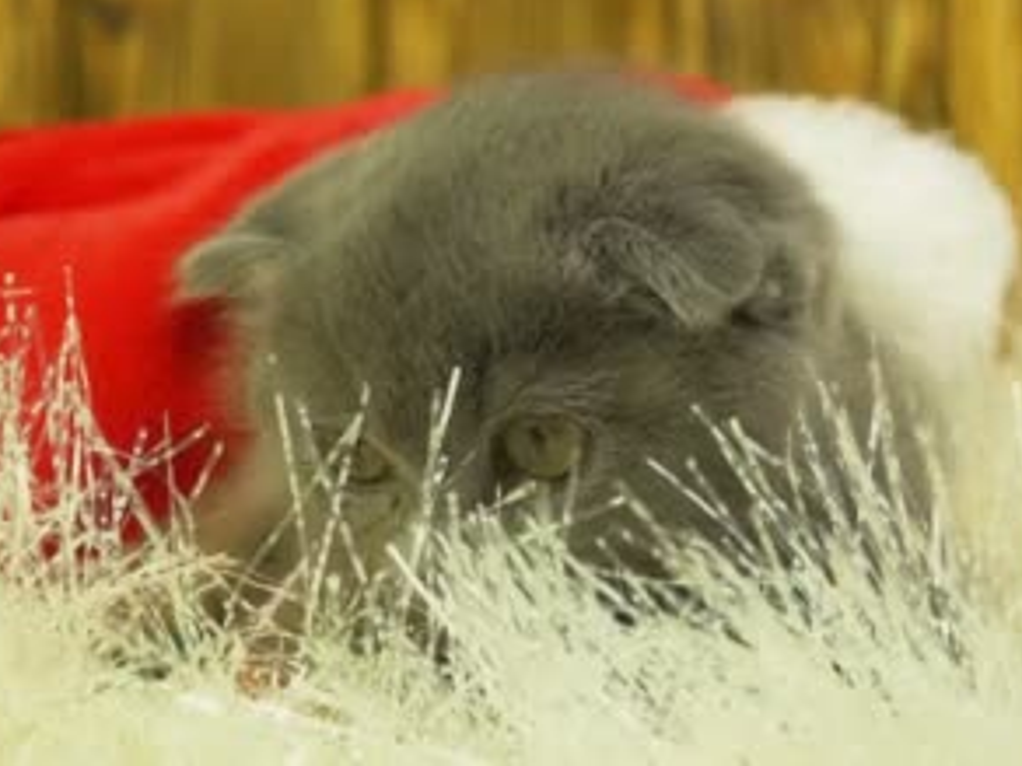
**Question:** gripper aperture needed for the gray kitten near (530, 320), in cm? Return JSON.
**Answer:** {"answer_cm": 7.8}

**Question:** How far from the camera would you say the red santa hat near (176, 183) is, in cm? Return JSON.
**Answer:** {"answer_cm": 56.9}

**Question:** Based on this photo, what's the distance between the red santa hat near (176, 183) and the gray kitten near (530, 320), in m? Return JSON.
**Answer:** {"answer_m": 0.119}

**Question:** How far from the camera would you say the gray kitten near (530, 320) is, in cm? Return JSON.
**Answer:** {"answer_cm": 46.6}

